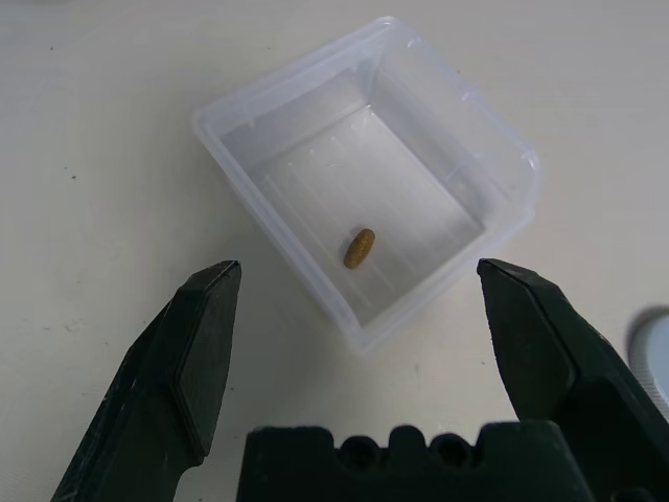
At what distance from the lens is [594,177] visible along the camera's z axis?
21.0 cm

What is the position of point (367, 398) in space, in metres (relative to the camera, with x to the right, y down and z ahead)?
(0.016, 0.058, 0.161)

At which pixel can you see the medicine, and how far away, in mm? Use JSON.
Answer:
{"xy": [360, 248], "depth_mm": 184}

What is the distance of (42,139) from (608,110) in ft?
0.98

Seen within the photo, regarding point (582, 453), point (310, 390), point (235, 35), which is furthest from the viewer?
point (235, 35)

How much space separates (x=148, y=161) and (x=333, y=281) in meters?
0.10

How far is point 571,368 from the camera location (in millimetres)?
76

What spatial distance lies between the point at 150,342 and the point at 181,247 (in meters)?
0.10

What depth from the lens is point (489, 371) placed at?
0.557 feet

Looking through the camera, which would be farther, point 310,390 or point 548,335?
point 310,390

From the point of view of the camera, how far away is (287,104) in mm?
201

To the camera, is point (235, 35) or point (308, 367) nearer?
point (308, 367)

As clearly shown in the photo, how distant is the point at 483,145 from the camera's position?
0.20 m

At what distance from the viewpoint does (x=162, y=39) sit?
22.6 centimetres

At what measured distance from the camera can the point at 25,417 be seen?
0.15m

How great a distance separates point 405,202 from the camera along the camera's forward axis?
0.20 m

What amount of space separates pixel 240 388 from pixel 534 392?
110 millimetres

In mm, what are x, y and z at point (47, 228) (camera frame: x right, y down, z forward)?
(-122, -10, 179)

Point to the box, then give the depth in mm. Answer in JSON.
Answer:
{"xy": [313, 124], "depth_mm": 210}
